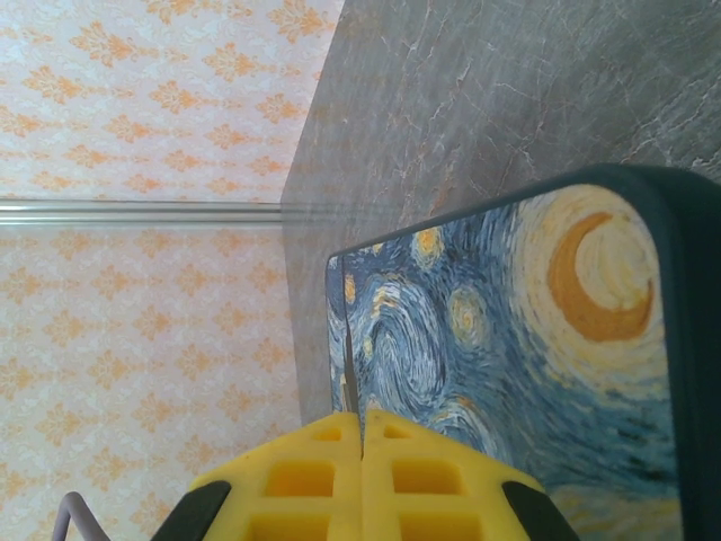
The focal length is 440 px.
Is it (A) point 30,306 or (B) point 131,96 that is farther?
(A) point 30,306

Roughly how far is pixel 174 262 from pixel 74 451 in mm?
318

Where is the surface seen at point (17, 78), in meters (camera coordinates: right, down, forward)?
(-0.374, -0.203, 0.470)

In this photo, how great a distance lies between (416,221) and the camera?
289 millimetres

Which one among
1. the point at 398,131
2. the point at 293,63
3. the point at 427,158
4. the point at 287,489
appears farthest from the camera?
the point at 293,63

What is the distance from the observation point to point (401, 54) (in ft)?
0.988

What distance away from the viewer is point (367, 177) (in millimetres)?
368

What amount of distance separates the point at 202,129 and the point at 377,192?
35.6 cm

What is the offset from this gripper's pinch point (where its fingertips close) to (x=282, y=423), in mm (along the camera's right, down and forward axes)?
(-138, 225, 638)

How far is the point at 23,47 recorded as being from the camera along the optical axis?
1.431 feet

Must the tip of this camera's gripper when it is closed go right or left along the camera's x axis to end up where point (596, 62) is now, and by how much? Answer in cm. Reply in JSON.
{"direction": "right", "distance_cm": 8.1}

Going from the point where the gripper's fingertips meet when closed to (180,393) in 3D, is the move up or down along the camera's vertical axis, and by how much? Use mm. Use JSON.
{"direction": "down", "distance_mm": 168}

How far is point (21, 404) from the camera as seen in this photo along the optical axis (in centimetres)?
63.1

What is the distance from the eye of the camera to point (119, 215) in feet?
2.415

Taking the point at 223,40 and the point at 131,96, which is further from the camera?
the point at 131,96

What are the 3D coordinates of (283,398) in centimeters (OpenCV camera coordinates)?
(-13.8, 22.3, 74.5)

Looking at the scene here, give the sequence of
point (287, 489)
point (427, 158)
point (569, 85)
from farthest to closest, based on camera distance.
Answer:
point (427, 158), point (569, 85), point (287, 489)

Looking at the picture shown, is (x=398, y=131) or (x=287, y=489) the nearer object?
(x=287, y=489)

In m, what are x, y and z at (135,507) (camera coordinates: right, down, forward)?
(-0.333, 0.350, 0.633)

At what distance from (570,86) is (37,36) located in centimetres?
49.9

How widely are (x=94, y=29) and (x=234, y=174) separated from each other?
30.0cm

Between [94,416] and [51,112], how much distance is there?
1.414ft

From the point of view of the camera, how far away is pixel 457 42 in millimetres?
235

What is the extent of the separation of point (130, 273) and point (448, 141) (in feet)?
2.175

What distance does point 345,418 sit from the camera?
0.086 meters

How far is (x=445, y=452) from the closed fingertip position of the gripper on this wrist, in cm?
2.5

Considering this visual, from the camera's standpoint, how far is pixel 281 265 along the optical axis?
0.822m
